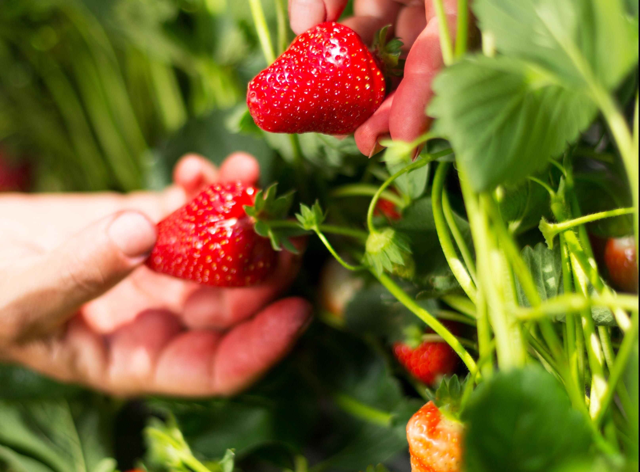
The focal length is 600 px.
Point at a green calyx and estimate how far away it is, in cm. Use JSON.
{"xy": [388, 53], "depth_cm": 19.7}
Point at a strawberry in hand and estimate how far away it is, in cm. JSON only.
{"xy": [320, 83], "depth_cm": 18.5}
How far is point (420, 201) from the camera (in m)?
0.21
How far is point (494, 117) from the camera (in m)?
0.14
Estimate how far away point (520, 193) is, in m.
0.18
